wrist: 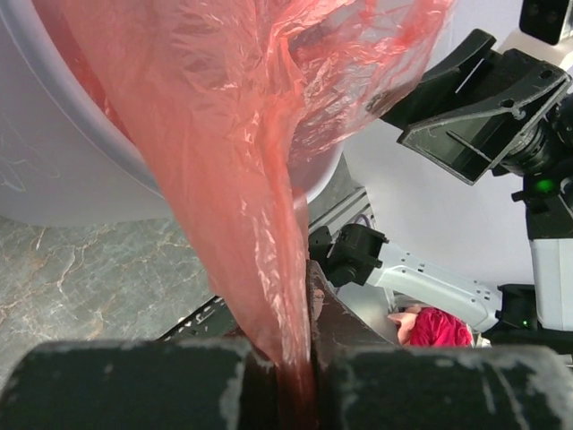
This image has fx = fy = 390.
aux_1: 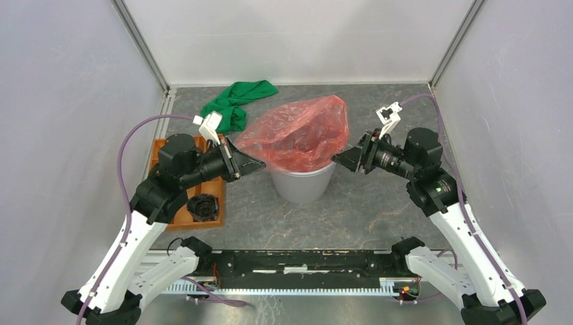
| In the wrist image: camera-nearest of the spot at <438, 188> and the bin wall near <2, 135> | bin wall near <2, 135> |
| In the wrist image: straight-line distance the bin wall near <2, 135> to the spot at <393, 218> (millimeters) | 787 |
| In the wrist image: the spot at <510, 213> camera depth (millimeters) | 739 |
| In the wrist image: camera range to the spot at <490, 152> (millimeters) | 291 |
